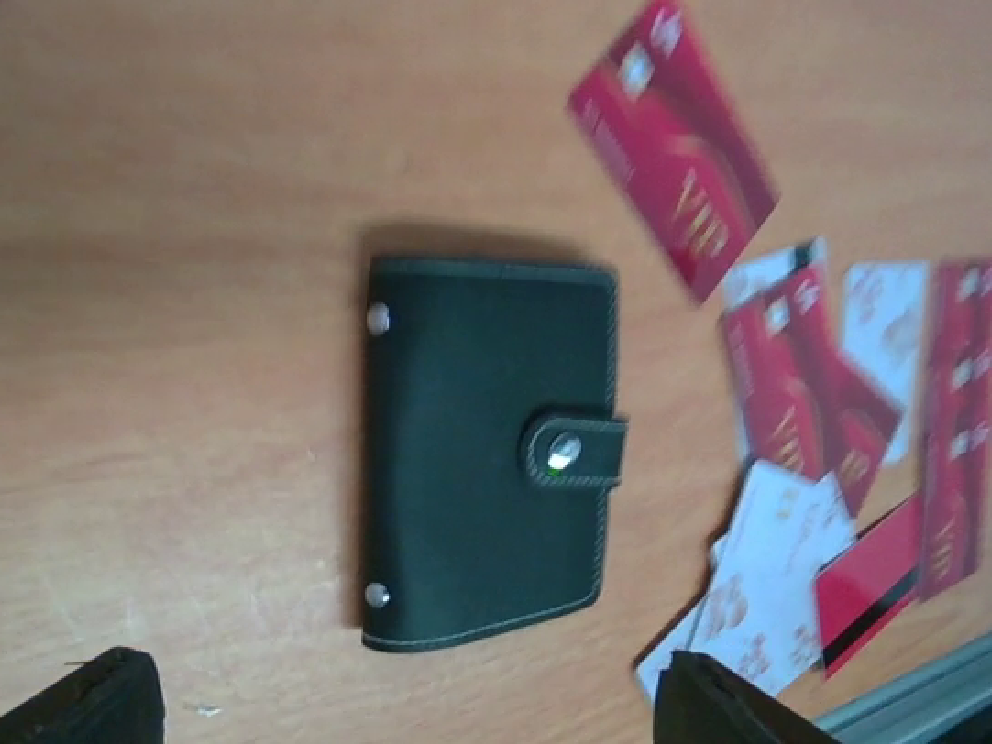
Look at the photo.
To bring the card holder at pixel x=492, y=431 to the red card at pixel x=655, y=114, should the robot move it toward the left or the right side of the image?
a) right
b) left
a)
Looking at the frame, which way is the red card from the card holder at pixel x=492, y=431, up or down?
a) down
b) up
b)
